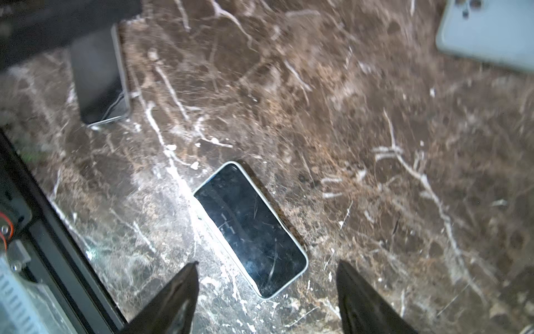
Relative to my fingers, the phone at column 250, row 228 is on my left.
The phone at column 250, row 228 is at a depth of 222 mm.
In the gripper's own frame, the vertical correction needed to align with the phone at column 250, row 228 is 75 mm down.
